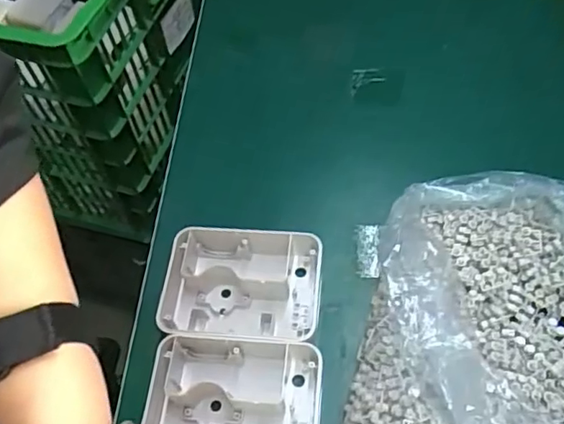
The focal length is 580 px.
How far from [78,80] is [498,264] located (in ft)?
1.58

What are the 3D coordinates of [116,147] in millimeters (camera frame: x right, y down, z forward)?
(-209, -81, 735)

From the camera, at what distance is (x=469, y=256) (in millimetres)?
466

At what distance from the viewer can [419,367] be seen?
406mm

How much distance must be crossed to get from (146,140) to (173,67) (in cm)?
11.4

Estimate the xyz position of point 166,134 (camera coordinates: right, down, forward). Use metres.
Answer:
(-0.169, -0.113, 0.850)

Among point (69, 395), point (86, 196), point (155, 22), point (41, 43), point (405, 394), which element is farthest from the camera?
point (86, 196)

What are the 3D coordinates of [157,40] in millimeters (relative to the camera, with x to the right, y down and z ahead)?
(-163, -224, 768)

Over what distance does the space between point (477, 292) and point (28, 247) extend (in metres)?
0.33

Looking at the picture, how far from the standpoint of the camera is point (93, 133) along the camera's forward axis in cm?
72.8

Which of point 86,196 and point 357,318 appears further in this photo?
point 86,196

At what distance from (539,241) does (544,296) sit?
46mm

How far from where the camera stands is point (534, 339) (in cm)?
44.0

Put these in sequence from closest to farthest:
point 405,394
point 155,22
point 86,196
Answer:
point 405,394
point 155,22
point 86,196

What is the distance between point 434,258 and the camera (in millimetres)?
426

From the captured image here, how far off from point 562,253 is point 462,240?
7.9 centimetres

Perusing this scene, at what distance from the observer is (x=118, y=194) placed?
83.2 centimetres

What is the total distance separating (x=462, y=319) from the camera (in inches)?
17.03

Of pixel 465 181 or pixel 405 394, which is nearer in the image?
pixel 405 394

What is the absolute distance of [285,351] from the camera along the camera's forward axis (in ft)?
1.50

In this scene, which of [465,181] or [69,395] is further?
[465,181]

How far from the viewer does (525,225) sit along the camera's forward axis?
479mm

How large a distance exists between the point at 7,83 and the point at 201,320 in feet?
0.85
